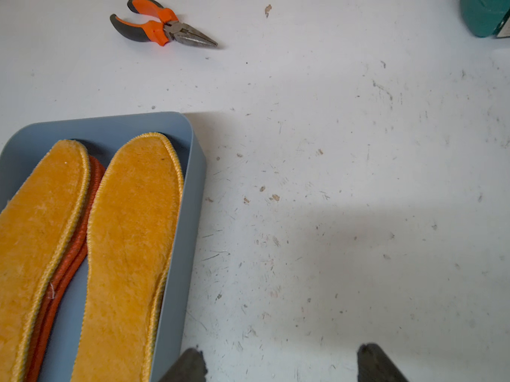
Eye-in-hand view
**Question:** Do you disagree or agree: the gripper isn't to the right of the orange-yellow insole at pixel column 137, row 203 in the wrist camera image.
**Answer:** disagree

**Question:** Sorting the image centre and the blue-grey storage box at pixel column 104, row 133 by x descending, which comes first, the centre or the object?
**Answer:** the centre

